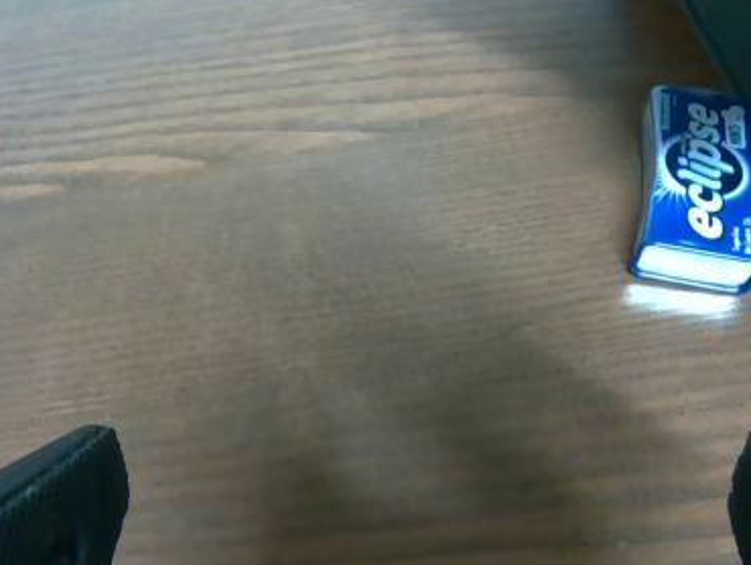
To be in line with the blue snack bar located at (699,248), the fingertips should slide 8.9 centimetres right.
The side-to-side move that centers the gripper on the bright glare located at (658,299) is 8.2 centimetres right.
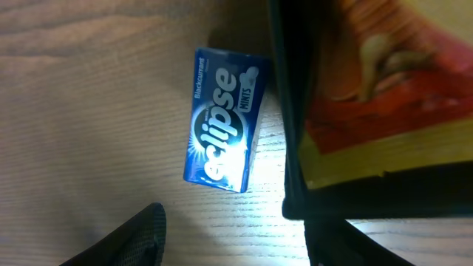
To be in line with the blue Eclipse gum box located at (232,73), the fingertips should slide 0.1 centimetres left.
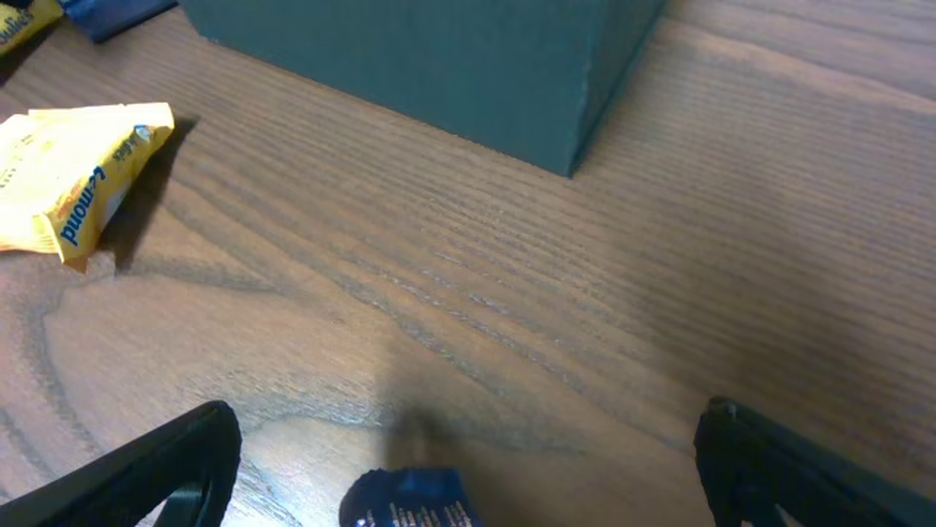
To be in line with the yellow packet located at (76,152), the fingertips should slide 14.5 centimetres left.
